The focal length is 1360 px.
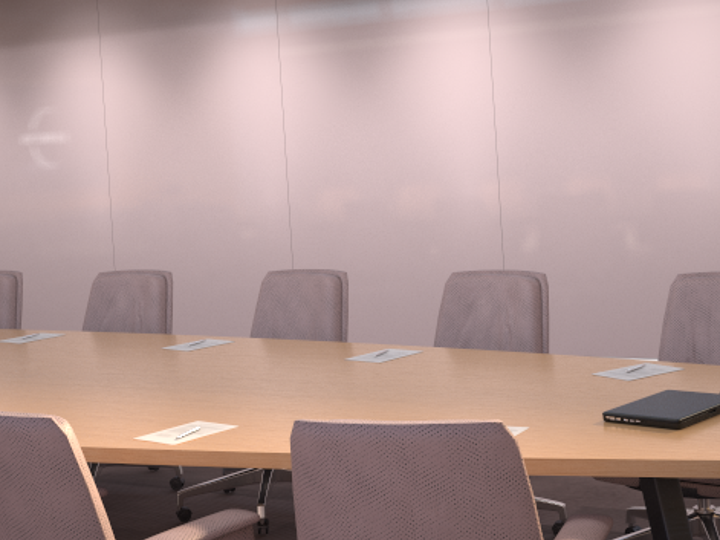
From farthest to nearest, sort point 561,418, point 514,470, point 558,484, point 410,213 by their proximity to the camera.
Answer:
1. point 410,213
2. point 558,484
3. point 561,418
4. point 514,470

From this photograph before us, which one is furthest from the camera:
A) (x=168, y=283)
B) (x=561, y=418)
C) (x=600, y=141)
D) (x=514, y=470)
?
(x=600, y=141)

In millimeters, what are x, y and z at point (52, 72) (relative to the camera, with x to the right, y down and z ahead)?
(-2264, -1457, 10020)

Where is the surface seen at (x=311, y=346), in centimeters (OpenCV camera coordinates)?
(-18, 28, 509)

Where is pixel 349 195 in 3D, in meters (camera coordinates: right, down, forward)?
(-0.07, -0.49, 8.79)

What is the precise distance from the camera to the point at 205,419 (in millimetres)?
3888

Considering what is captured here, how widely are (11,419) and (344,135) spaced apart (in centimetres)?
584

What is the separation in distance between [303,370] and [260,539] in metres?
1.04

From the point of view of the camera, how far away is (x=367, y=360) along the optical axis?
469 centimetres

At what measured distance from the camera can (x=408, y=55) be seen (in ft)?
27.7

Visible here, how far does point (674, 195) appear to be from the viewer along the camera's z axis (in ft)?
25.1

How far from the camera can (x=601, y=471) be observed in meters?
3.13

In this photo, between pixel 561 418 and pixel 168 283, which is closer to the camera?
pixel 561 418

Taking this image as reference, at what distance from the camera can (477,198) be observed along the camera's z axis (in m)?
8.31

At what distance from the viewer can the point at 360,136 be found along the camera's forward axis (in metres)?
8.70

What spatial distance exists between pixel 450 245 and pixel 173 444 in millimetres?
5000

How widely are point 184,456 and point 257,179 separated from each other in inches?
226

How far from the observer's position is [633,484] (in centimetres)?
449

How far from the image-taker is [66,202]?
10088mm

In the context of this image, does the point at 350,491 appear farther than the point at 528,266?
No

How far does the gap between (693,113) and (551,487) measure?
2.74 metres

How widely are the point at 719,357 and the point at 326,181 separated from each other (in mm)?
4495

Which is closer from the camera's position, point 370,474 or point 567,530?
point 370,474
